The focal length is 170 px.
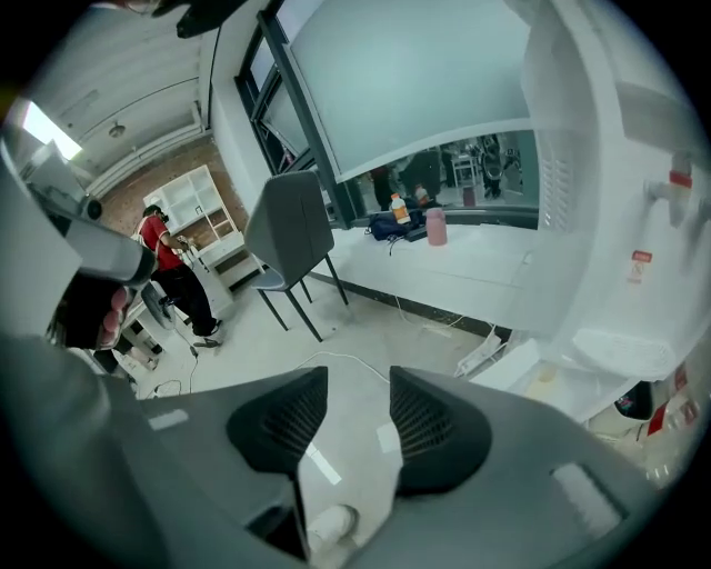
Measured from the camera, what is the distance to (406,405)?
0.088 m

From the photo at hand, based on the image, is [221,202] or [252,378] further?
[221,202]

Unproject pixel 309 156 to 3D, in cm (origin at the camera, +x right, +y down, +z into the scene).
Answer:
(-36.0, -102.8, 113.0)

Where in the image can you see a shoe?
(324,526)

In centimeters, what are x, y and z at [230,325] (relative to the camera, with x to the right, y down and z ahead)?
(-134.1, 44.2, 155.2)

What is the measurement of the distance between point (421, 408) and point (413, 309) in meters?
0.836

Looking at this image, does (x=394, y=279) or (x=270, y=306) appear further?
(x=270, y=306)

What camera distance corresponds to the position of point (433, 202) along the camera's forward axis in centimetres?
87.5

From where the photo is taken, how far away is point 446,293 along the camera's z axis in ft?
2.131

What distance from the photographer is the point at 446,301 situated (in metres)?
0.672

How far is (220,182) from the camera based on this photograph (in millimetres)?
1997

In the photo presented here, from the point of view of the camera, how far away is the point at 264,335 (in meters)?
1.193

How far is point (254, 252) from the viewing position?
23.16 inches

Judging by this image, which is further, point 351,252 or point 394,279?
point 351,252

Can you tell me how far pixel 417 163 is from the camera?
2.571 ft

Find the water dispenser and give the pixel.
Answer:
[606, 190]

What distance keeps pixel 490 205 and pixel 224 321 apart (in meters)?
2.555

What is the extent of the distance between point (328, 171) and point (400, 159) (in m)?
0.531

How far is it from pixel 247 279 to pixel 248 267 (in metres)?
0.217
